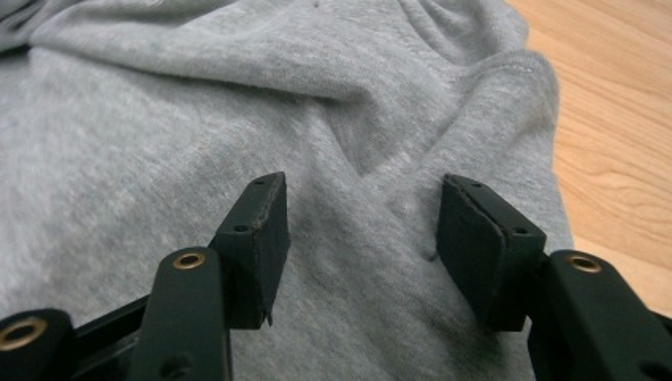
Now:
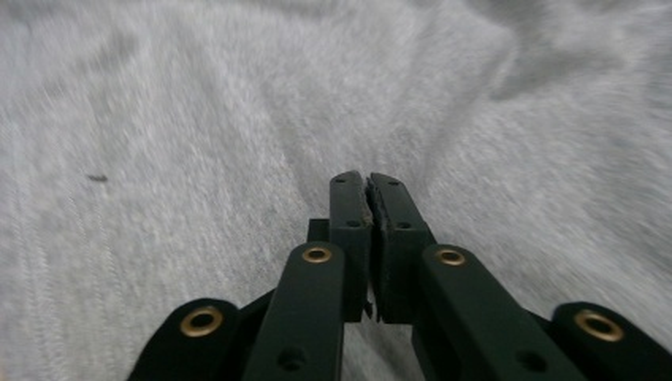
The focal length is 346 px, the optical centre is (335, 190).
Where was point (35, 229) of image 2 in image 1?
out of view
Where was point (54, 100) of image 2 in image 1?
out of view
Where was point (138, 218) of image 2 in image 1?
out of view
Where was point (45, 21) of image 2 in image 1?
out of view
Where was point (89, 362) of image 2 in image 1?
out of view
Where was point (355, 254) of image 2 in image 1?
on the gripper
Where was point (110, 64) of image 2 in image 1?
out of view
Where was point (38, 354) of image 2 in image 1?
out of view
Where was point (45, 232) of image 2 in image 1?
out of view
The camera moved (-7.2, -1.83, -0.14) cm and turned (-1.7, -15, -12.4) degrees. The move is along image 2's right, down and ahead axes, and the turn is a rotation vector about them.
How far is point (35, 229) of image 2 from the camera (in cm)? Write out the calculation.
In image 1: out of view, so can't triangulate
Estimated depth ≈ 12.1 cm
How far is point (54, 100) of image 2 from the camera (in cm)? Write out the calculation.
In image 1: out of view, so can't triangulate
Estimated depth ≈ 14.8 cm
